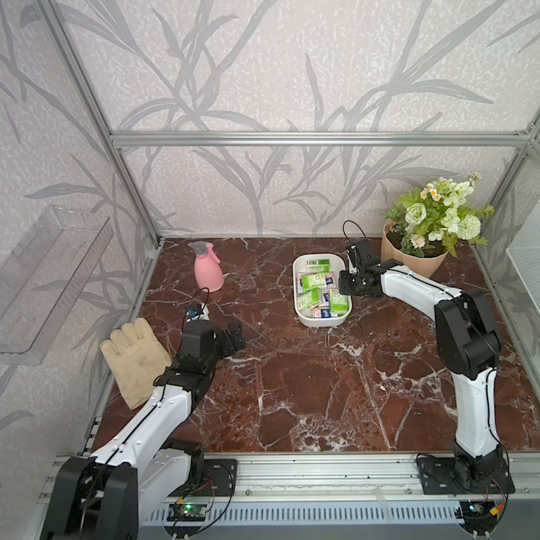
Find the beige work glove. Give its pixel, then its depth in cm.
(134, 355), 93.3 cm
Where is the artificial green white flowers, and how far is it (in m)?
(425, 215), 0.898 m
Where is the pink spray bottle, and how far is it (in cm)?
(207, 268), 100.7 cm
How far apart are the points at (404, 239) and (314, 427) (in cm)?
55.7
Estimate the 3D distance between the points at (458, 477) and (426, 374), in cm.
24.5
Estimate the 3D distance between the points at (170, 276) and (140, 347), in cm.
25.8
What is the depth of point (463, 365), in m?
0.55
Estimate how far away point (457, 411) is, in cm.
64.9
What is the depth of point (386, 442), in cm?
79.9
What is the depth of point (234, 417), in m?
0.84
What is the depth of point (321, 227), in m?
1.25
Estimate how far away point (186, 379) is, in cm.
62.2
